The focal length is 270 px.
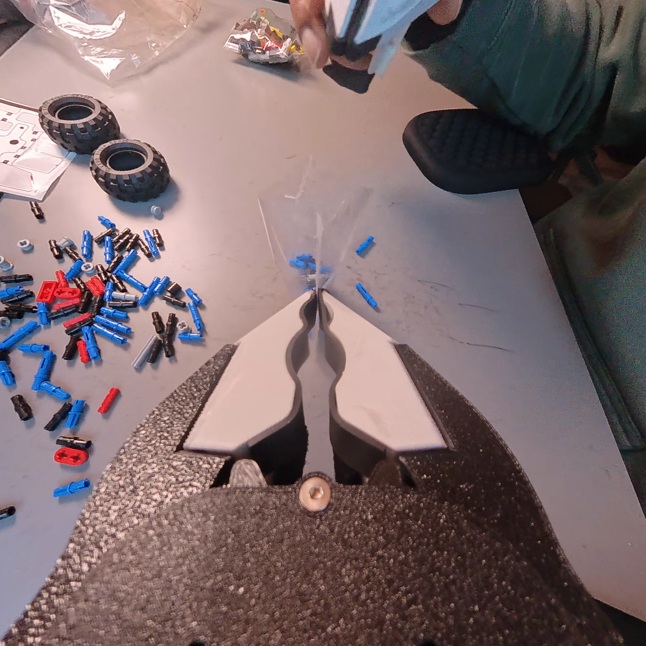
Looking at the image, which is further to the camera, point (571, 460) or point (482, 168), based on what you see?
point (482, 168)

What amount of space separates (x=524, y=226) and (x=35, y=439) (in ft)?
1.45

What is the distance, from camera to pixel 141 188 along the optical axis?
0.729 ft

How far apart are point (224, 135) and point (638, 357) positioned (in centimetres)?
41.7

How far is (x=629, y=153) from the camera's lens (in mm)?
309

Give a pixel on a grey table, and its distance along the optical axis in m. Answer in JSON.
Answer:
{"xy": [454, 244], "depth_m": 0.268}

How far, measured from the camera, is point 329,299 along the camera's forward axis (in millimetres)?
125

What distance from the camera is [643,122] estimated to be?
0.898 ft

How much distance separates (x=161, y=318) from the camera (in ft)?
0.63

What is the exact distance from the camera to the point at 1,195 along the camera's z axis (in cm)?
21.8

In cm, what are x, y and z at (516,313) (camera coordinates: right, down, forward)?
(17.4, -0.8, 24.3)

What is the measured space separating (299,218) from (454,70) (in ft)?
0.69

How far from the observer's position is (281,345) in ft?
0.32

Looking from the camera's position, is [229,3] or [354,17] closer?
[354,17]

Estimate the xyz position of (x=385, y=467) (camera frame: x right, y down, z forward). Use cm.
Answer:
(1.4, 3.3, 6.1)

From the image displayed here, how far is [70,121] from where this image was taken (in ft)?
0.74

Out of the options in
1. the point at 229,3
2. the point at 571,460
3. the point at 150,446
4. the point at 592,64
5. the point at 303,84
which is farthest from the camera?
the point at 229,3

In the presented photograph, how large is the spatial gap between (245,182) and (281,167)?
44 mm
